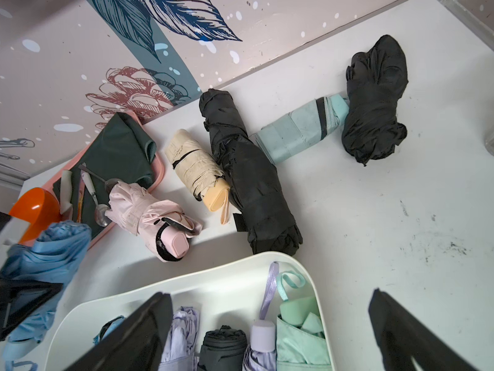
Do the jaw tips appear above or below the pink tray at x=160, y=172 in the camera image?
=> below
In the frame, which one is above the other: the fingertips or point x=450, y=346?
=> the fingertips
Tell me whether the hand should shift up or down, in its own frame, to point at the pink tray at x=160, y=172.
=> down
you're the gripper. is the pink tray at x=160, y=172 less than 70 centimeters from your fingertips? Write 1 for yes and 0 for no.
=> 1
